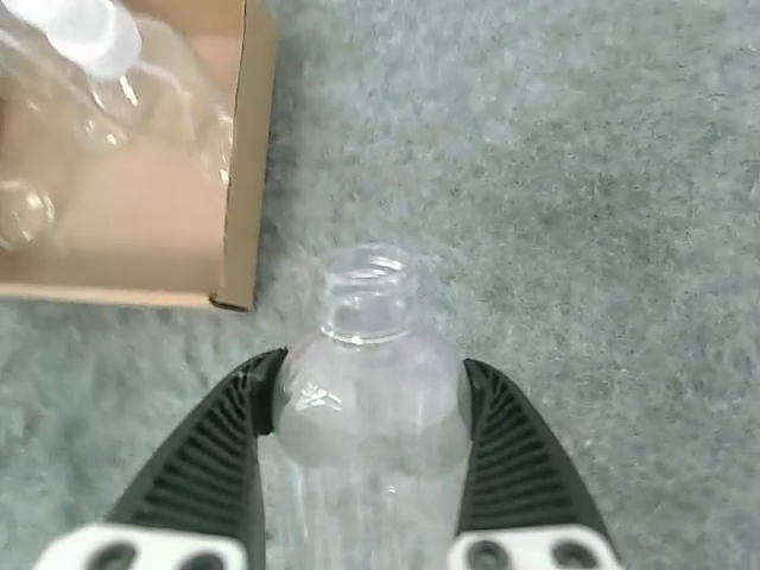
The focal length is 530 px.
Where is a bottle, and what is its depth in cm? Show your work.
Pixel: (371, 403)
Edges: (273, 407), (469, 407)
Size in pixels = 469 - 273 = 196 px
Actual size ≈ 4.5 cm
Depth = focal length · actual size / size in pixels = 530 · 4.5 / 196 = 12.2 cm
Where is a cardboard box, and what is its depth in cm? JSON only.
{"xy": [146, 234], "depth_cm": 29.1}
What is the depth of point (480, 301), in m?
0.275
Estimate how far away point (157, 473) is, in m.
0.091
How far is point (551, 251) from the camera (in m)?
0.277
